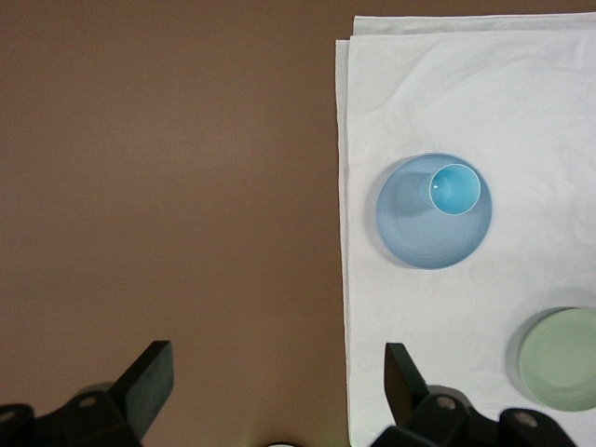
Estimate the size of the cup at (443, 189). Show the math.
Actual size ≈ 9.3 cm
Opposite edges: (420, 189), (480, 189)
Size in the image = 480 − 420 = 60 px
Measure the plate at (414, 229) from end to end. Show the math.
Actual size ≈ 20.0 cm
Opposite edges: (374, 211), (491, 211)
Size in the image = 491 − 374 = 117 px
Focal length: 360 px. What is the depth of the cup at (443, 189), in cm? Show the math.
Depth = focal length × actual size ÷ size in the image = 360 × 9.3 ÷ 60 = 55.8 cm
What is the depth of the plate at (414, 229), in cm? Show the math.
Depth = focal length × actual size ÷ size in the image = 360 × 20.0 ÷ 117 = 61.5 cm
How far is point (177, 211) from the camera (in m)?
0.64
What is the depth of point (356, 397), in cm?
68.0
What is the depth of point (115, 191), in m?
0.64
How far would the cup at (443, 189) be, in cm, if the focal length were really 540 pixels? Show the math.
Depth = focal length × actual size ÷ size in the image = 540 × 9.3 ÷ 60 = 83.7 cm
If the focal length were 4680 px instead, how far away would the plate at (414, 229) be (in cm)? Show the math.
Depth = focal length × actual size ÷ size in the image = 4680 × 20.0 ÷ 117 = 800.0 cm
